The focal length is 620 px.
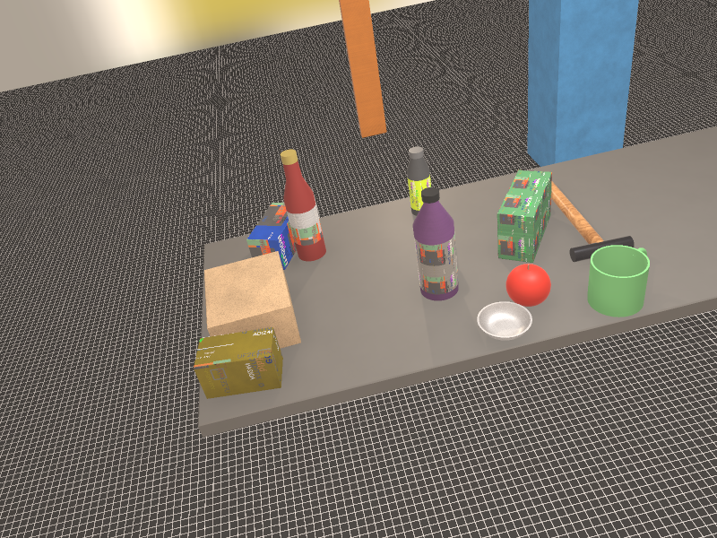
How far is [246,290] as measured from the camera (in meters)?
1.08

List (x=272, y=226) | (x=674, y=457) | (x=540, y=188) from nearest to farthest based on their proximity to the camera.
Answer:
1. (x=540, y=188)
2. (x=272, y=226)
3. (x=674, y=457)

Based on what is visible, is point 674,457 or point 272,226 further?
point 674,457

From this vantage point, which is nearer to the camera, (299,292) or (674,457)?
(299,292)

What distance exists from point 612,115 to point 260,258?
6.296 feet

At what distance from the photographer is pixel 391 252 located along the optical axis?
1.25m

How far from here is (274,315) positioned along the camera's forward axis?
103.0 centimetres

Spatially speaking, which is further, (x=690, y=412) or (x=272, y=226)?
(x=690, y=412)

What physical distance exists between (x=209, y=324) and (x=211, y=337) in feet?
0.08

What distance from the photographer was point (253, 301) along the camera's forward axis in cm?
105.1

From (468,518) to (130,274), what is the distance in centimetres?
172.1

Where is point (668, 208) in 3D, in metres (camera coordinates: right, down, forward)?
(0.615, -0.120, 1.229)

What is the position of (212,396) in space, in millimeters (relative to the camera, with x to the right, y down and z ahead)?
(-236, 207, 1001)

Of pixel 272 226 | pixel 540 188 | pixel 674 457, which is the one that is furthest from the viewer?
pixel 674 457

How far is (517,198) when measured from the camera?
3.783 ft

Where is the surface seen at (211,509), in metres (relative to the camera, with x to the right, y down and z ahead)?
(-0.382, 0.624, 1.605)

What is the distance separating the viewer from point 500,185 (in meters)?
1.40

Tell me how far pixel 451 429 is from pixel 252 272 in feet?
2.77

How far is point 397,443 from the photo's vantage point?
168.2 centimetres

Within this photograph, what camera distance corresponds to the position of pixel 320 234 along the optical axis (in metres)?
1.25

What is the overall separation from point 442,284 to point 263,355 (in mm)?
339

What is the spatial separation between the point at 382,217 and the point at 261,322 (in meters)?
0.45

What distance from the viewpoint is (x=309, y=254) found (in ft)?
4.14
